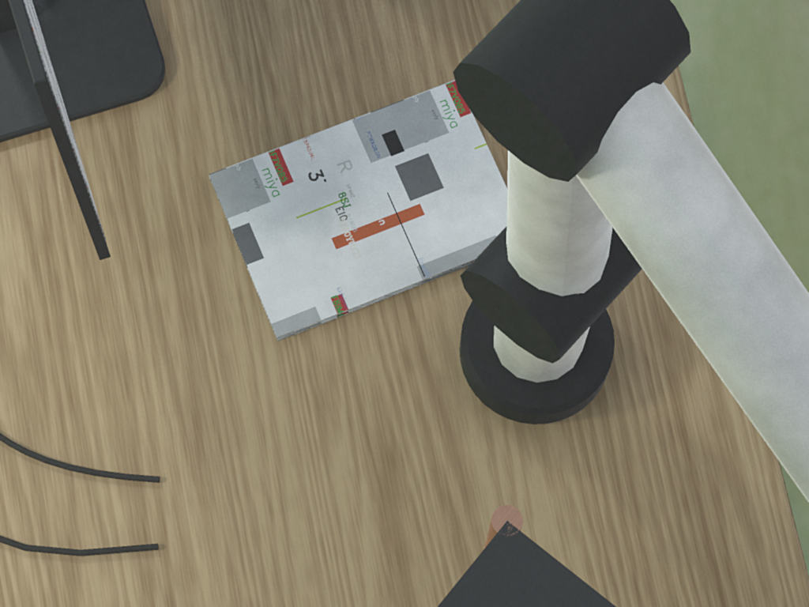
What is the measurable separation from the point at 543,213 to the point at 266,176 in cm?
42.8

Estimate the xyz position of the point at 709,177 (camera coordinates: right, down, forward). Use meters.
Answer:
(0.158, -0.065, 1.149)

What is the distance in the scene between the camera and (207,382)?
161.3 cm

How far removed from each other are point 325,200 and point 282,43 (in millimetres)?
136

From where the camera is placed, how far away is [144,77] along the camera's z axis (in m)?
1.673

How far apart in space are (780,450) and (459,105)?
1.807 feet

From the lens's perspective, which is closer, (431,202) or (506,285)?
(506,285)

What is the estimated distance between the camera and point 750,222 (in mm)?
1161

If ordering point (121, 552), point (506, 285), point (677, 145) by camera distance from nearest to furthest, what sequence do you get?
point (677, 145) → point (506, 285) → point (121, 552)

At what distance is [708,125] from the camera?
97.18 inches

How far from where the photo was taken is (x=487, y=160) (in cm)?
165.7

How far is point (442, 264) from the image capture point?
163.3 centimetres

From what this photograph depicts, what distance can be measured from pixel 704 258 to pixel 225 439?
0.547 meters

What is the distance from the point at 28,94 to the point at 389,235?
11.57 inches

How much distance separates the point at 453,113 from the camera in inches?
65.68

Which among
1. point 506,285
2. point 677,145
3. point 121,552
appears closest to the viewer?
point 677,145

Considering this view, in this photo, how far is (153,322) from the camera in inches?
64.02

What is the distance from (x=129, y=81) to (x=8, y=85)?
0.091 meters

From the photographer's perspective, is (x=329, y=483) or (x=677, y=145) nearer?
(x=677, y=145)

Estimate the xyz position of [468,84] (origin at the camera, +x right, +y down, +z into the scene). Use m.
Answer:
(0.033, -0.113, 1.147)

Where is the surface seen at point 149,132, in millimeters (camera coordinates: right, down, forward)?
(-192, -129, 1671)

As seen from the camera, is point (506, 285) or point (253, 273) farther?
point (253, 273)

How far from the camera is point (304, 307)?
162.1cm
